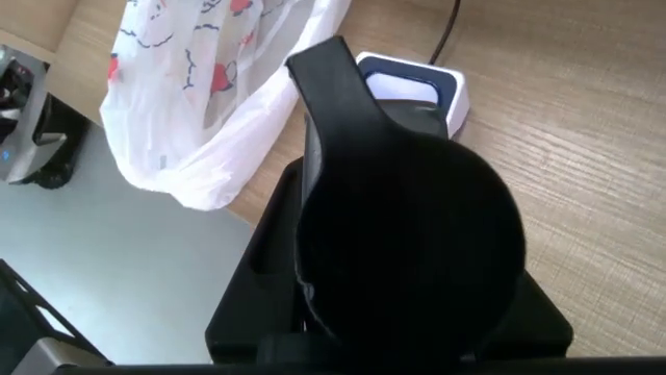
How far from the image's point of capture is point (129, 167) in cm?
31.0

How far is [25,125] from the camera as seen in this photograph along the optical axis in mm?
1383

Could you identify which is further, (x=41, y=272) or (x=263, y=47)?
(x=41, y=272)

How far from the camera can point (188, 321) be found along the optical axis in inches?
47.50

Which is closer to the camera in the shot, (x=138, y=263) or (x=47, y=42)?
(x=47, y=42)

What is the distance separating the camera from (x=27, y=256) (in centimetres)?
157.7

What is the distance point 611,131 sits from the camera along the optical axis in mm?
253

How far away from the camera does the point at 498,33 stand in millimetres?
296

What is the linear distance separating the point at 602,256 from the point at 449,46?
0.688 ft

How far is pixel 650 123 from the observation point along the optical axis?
9.64 inches

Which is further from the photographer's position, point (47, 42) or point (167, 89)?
point (47, 42)

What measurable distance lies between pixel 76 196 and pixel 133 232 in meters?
0.422

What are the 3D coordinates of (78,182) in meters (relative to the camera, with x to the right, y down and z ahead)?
(-1.169, -0.020, 1.562)

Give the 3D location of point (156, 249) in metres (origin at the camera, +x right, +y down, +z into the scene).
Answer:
(-0.683, 0.243, 1.324)

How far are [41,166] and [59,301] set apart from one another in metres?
0.578

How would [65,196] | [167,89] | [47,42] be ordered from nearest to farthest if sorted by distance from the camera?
1. [167,89]
2. [47,42]
3. [65,196]

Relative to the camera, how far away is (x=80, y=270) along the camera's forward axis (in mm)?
1439

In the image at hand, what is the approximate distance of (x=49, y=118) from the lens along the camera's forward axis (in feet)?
4.600

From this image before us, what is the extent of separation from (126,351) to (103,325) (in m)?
0.162

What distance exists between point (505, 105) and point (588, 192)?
9.1 centimetres

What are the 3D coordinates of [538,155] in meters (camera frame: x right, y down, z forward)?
(0.163, -0.025, 0.268)

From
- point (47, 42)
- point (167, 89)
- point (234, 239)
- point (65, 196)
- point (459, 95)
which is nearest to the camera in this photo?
point (459, 95)

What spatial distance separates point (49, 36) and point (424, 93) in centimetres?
66.1
